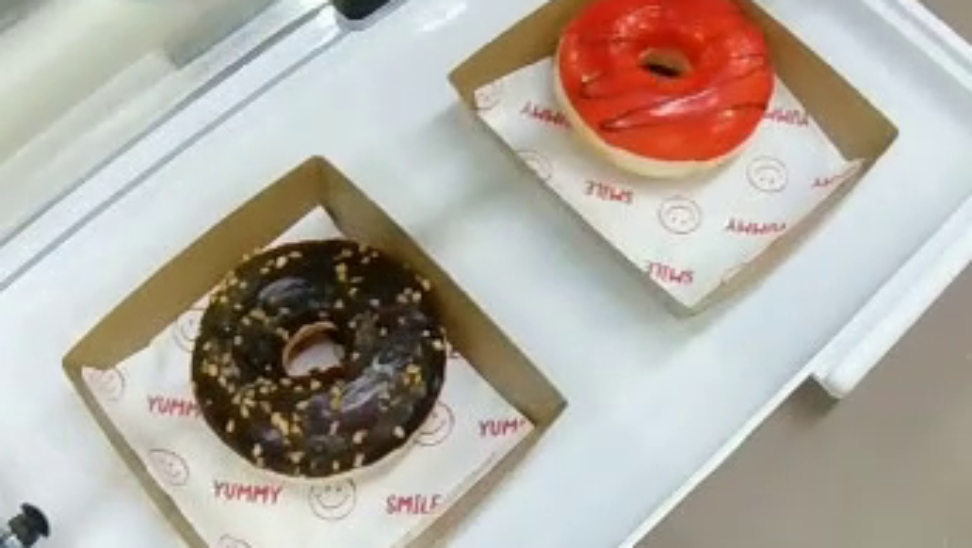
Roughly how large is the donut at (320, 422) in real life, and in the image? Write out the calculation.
Actual size ≈ 9.2 cm
Edge pixels: (193, 360), (445, 360)
Size in the image = 445 - 193 = 252 px
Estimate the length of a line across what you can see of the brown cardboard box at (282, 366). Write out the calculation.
Actual size ≈ 14.8 cm
Edge pixels: (182, 254), (438, 541)
Size in the image = √((438 - 182)² + (541 - 254)²) = 385 px
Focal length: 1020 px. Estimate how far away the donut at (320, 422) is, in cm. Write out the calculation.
Depth = focal length · actual size / size in the image = 1020 · 9.2 / 252 = 37.2 cm
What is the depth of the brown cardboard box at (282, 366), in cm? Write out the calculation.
Depth = focal length · actual size / size in the image = 1020 · 14.8 / 385 = 39.2 cm
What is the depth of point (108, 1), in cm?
24.6
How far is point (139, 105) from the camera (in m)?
0.22
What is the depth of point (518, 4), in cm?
45.1
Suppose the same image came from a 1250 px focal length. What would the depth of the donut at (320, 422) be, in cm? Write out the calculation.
Depth = focal length · actual size / size in the image = 1250 · 9.2 / 252 = 45.6 cm
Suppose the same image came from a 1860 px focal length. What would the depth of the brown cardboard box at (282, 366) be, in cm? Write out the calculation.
Depth = focal length · actual size / size in the image = 1860 · 14.8 / 385 = 71.5 cm
